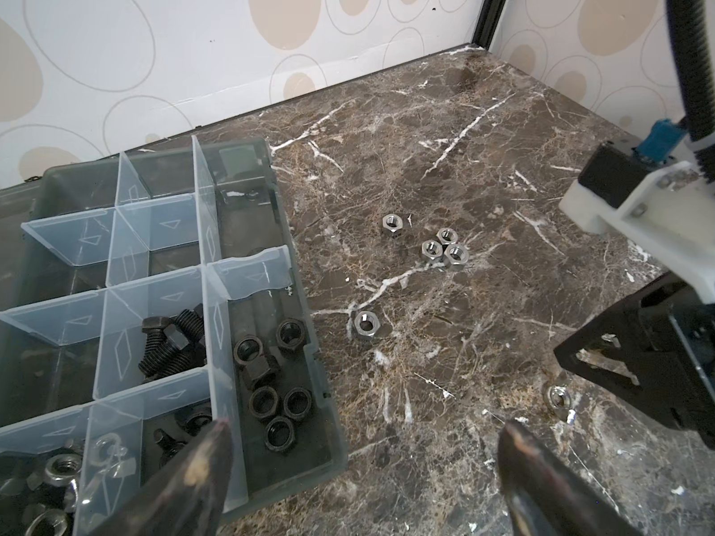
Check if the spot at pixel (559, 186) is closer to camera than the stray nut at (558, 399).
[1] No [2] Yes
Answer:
[1]
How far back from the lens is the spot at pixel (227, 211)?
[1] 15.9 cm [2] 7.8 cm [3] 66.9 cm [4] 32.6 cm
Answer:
[4]
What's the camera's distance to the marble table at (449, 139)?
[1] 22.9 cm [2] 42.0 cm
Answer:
[2]
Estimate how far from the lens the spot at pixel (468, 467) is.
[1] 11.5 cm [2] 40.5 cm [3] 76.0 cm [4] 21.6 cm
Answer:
[4]
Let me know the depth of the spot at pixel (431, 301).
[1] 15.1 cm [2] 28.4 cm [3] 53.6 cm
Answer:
[2]
